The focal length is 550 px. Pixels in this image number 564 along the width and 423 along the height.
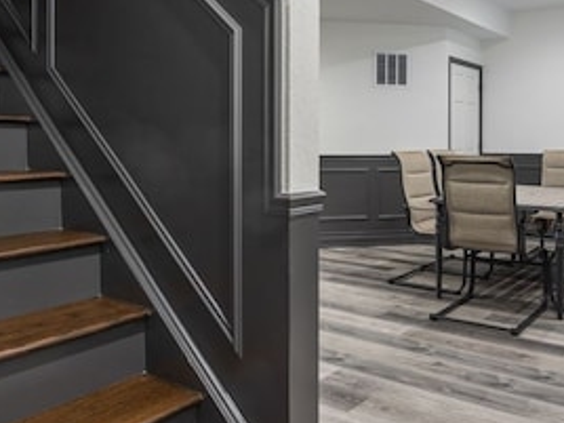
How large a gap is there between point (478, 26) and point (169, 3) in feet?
17.8

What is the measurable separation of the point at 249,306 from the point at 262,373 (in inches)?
7.0

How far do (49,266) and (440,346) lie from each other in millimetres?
1990

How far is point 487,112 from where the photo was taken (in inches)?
273

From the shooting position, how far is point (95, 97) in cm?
200

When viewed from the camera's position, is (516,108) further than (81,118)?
Yes

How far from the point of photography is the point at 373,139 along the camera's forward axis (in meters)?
6.36

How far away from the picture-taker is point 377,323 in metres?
3.43

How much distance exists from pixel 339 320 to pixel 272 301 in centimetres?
214

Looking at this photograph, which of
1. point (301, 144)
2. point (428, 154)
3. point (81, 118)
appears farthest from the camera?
point (428, 154)

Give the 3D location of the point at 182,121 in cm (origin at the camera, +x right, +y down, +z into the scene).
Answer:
(-27, -27, 170)

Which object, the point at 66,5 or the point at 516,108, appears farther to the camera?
the point at 516,108

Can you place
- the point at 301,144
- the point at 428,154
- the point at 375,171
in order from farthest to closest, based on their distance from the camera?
the point at 375,171
the point at 428,154
the point at 301,144

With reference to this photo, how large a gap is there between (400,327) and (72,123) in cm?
214

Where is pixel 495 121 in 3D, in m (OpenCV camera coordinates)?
(2.90, -1.22, 6.87)

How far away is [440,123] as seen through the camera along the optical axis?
20.8 feet

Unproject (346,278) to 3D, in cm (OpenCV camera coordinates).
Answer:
(58, 55, 464)

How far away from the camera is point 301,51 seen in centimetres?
143

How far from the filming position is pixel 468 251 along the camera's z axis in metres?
3.70

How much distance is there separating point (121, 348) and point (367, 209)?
476 cm

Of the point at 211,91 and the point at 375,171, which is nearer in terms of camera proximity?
the point at 211,91

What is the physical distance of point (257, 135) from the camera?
147 cm

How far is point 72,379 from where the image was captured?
1.64m
